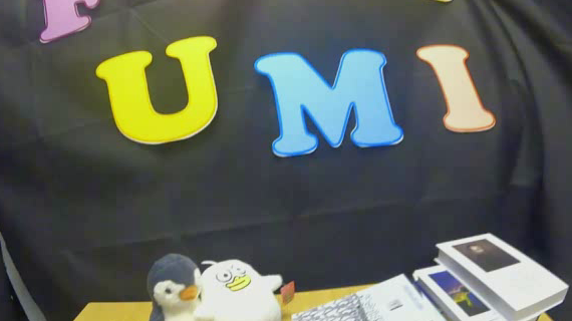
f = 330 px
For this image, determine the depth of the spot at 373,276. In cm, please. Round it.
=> It's roughly 86 centimetres from the lens.
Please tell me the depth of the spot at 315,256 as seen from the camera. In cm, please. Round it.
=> It's roughly 84 centimetres from the lens.
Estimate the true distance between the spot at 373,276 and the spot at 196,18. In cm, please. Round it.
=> 95 centimetres or so.
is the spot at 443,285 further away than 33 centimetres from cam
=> yes
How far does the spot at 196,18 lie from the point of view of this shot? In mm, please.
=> It's about 819 millimetres away.
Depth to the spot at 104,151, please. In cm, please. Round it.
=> 80 centimetres.
